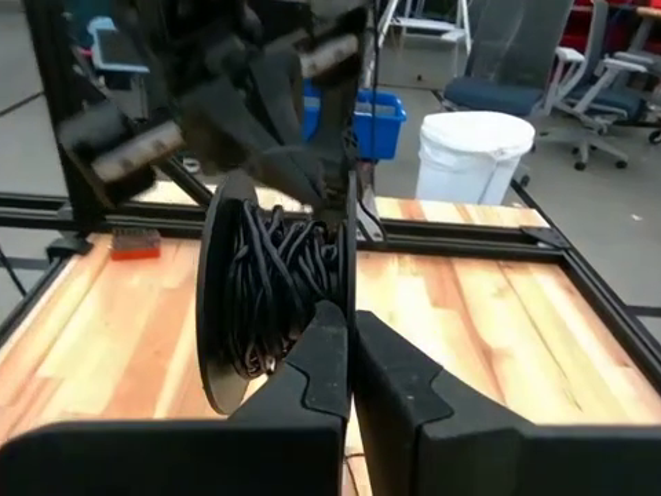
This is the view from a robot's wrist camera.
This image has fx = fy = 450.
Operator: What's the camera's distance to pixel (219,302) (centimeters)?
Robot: 12.0 centimeters
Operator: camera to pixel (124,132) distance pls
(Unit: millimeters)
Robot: 222 millimeters
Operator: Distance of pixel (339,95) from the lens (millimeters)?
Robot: 292 millimeters
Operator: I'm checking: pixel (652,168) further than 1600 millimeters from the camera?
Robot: Yep
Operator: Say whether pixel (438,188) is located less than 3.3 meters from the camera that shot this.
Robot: Yep
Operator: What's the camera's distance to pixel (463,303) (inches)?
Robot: 23.7 inches
